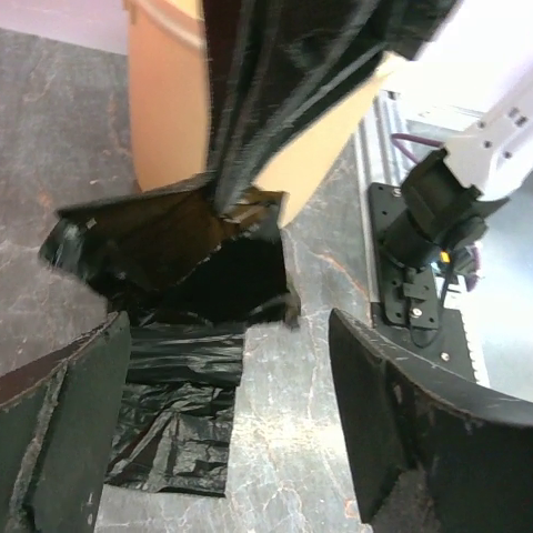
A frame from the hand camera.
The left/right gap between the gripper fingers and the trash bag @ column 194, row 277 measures 1.3 cm to the left.
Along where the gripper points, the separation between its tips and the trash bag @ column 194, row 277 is 2.1 cm.
